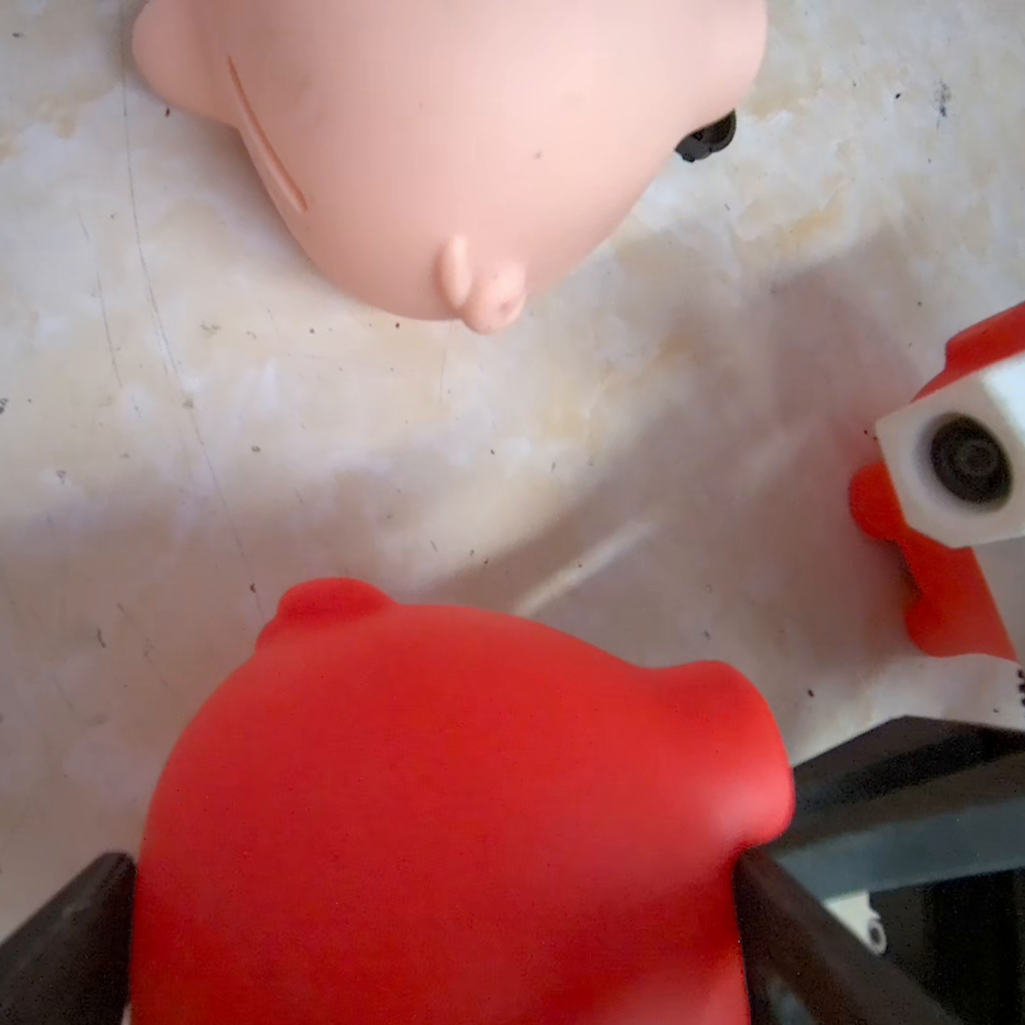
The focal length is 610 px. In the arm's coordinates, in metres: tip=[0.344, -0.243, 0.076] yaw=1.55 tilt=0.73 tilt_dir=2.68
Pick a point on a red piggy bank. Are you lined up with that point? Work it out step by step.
Red piggy bank: pixel (457, 812)
Spot straight below the gripper: (427, 887)
Offset right in the image ≈ -0.004 m
Offset up in the image ≈ 0.015 m
Image right, in the arm's axes = (cos(yaw), sin(yaw)) = (cos(1.55), sin(1.55)) = (0.021, 1.000)
Image up, in the arm's axes = (-sin(yaw), cos(yaw)) = (-1.000, 0.021)
Move = offset right * image right + offset up * image up = -0.004 * (0.021, 1.000) + 0.015 * (-1.000, 0.021) = (-0.015, -0.004) m
New position = tip + move = (0.344, -0.243) + (-0.015, -0.004) = (0.329, -0.247) m
Distance to move = sqrt((-0.015)^2 + (-0.004)^2) = 0.016 m
Lined up (within 0.02 m)? 0.016 < 0.02, so yes
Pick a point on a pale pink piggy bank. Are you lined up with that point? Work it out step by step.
Pale pink piggy bank: pixel (457, 134)
Spot straight below the gripper: (427, 887)
Offset right in the image ≈ 0.002 m
Offset up in the image ≈ 0.118 m
Image right, in the arm's axes = (cos(yaw), sin(yaw)) = (cos(1.55), sin(1.55)) = (0.021, 1.000)
Image up, in the arm's axes = (-sin(yaw), cos(yaw)) = (-1.000, 0.021)
Move = offset right * image right + offset up * image up = 0.002 * (0.021, 1.000) + 0.118 * (-1.000, 0.021) = (-0.118, 0.004) m
New position = tip + move = (0.344, -0.243) + (-0.118, 0.004) = (0.226, -0.239) m
Distance to move = sqrt((-0.118)^2 + 0.004^2) = 0.118 m
Lined up (within 0.02 m)? 0.118 >= 0.02, so no
